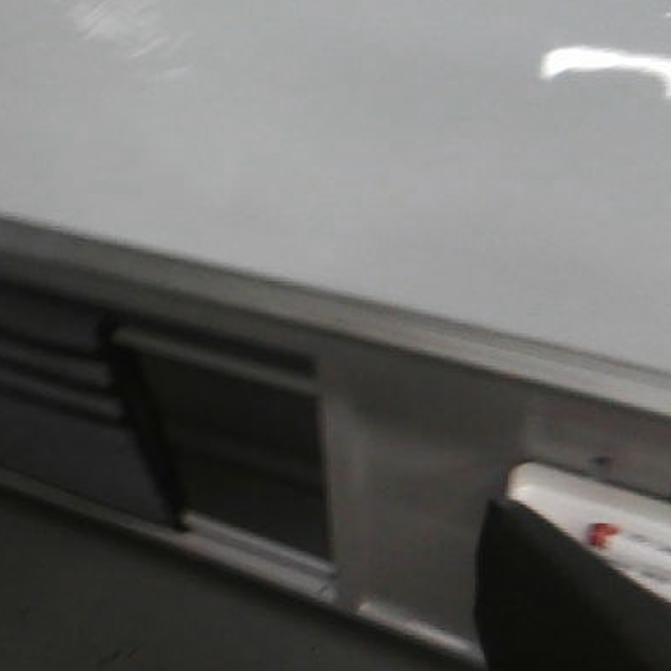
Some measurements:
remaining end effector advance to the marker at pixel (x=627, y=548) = 26 centimeters
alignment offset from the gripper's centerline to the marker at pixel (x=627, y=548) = Right 20 centimeters / down 18 centimeters
